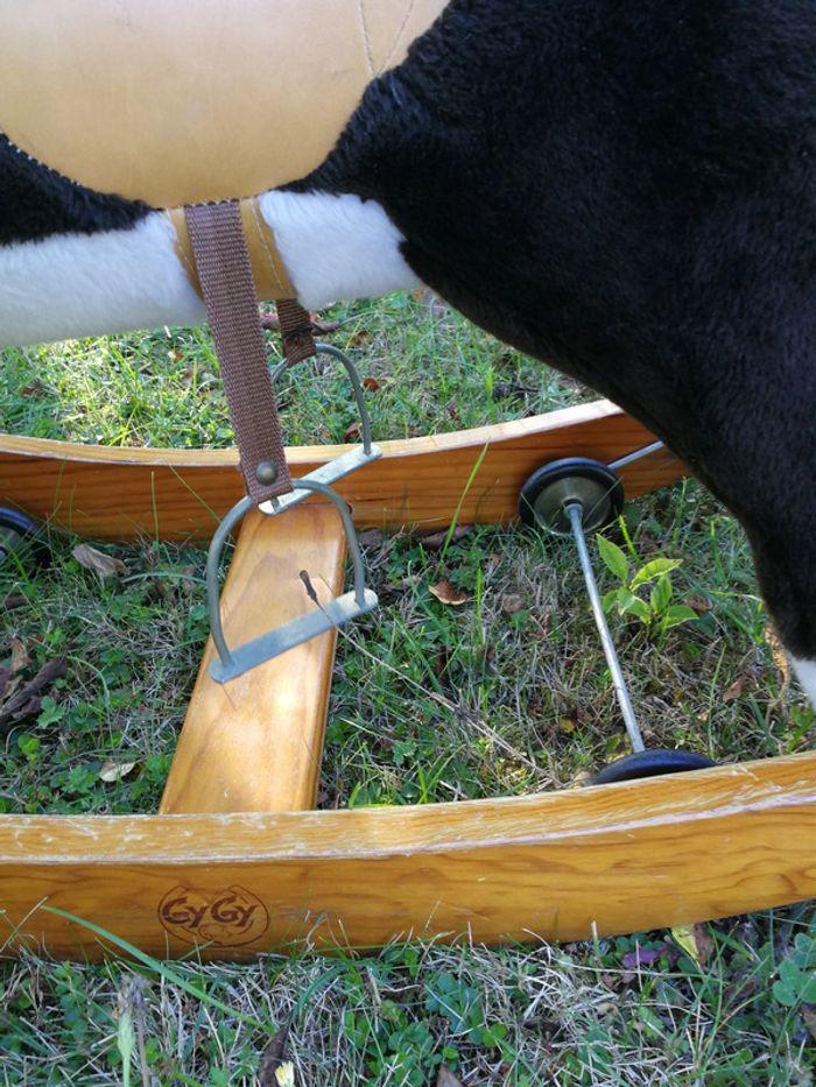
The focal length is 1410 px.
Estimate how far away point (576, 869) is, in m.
0.797
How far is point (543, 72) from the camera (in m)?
0.656
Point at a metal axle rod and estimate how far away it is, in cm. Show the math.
Position in the image: (604, 628)
Opposite edges: (571, 505), (637, 749)
Apparent span = sqrt((637 - 571)^2 + (749 - 505)^2) = 253 px
Real span: about 17.2 cm
Depth = focal length * real span / apparent span = 1410 * 17.2 / 253 = 95.9 cm
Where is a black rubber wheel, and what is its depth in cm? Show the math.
Position in the image: (651, 766)
Opposite edges: (592, 778), (710, 759)
Apparent span = sqrt((710 - 592)^2 + (778 - 759)^2) = 120 px
Real span: about 7.2 cm
Depth = focal length * real span / apparent span = 1410 * 7.2 / 120 = 84.6 cm
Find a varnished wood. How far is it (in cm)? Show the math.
Position in the image: (268, 697)
Opposite edges: (231, 811), (306, 506)
Apparent span = sqrt((306 - 231)^2 + (811 - 506)^2) = 314 px
Real span: about 20.7 cm
Depth = focal length * real span / apparent span = 1410 * 20.7 / 314 = 93.0 cm
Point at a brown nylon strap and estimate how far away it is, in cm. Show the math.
Position in the image: (239, 345)
Opposite edges: (211, 205), (272, 496)
Apparent span = sqrt((272 - 211)^2 + (496 - 205)^2) = 297 px
Real span: about 15.5 cm
Depth = focal length * real span / apparent span = 1410 * 15.5 / 297 = 73.6 cm
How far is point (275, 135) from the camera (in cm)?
67.9
